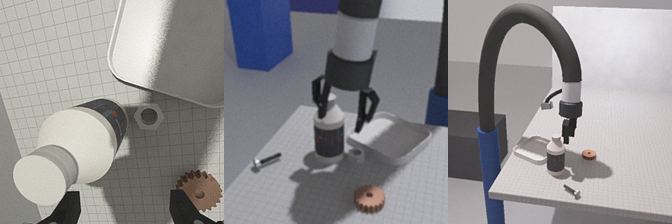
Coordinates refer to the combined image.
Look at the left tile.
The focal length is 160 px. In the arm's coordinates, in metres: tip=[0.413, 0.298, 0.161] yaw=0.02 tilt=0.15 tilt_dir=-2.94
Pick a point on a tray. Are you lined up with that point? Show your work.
Tray: pixel (192, 43)
Where the gripper would land: (135, 145)
Offset right in the picture ≈ 0.065 m
Offset up in the picture ≈ 0.127 m
Picture right, in the arm's axes = (cos(yaw), sin(yaw)) = (cos(0.02), sin(0.02)) = (1.000, 0.020)
Picture up, in the arm's axes = (-sin(yaw), cos(yaw)) = (-0.020, 1.000)
Move = offset right × picture right + offset up × picture up = 0.065 × (1.000, 0.020) + 0.127 × (-0.020, 1.000) = (0.062, 0.128) m
Goal = tip + move = (0.413, 0.298) + (0.062, 0.128) = (0.475, 0.426) m
Length of the move = √(0.062² + 0.128²) = 0.142 m
Lined up (within 0.02 m)? 0.142 ≥ 0.02, so no
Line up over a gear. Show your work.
Gear: pixel (202, 184)
Where the gripper would land: (135, 145)
Offset right in the picture ≈ 0.088 m
Offset up in the picture ≈ -0.044 m
Picture right, in the arm's axes = (cos(yaw), sin(yaw)) = (cos(0.02), sin(0.02)) = (1.000, 0.020)
Picture up, in the arm's axes = (-sin(yaw), cos(yaw)) = (-0.020, 1.000)
Move = offset right × picture right + offset up × picture up = 0.088 × (1.000, 0.020) + (-0.044) × (-0.020, 1.000) = (0.089, -0.042) m
Goal = tip + move = (0.413, 0.298) + (0.089, -0.042) = (0.502, 0.256) m
Length of the move = √(0.089² + (-0.042)²) = 0.098 m
Lined up before the move (within 0.02 m)? 0.098 ≥ 0.02, so no
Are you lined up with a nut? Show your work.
Nut: pixel (151, 123)
Where the gripper would land: (135, 145)
Offset right in the picture ≈ 0.021 m
Offset up in the picture ≈ 0.035 m
Picture right, in the arm's axes = (cos(yaw), sin(yaw)) = (cos(0.02), sin(0.02)) = (1.000, 0.020)
Picture up, in the arm's axes = (-sin(yaw), cos(yaw)) = (-0.020, 1.000)
Move = offset right × picture right + offset up × picture up = 0.021 × (1.000, 0.020) + 0.035 × (-0.020, 1.000) = (0.020, 0.035) m
Goal = tip + move = (0.413, 0.298) + (0.020, 0.035) = (0.433, 0.333) m
Length of the move = √(0.020² + 0.035²) = 0.040 m
Lined up (within 0.02 m)? 0.040 ≥ 0.02, so no
